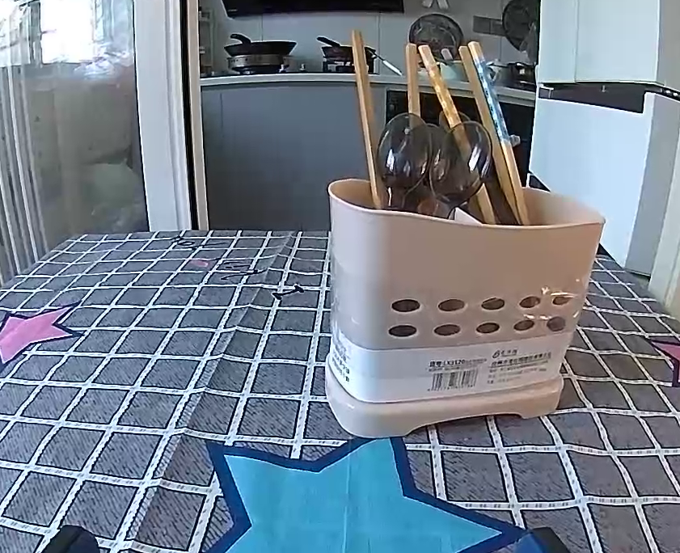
viewer distance to pixel column 570, row 369: 0.354 m
pixel column 182, row 310 distance from lens: 0.428 m
nearer item, the checked table at column 60, row 449 vs pixel column 597, row 124: The checked table at column 60, row 449
depth of the beige utensil holder at column 464, row 310: 0.256 m
est. distance the checked table at column 60, row 449 to pixel column 632, row 131: 0.802 m
Distance (the beige utensil holder at column 464, row 310, pixel column 45, row 377): 0.296 m
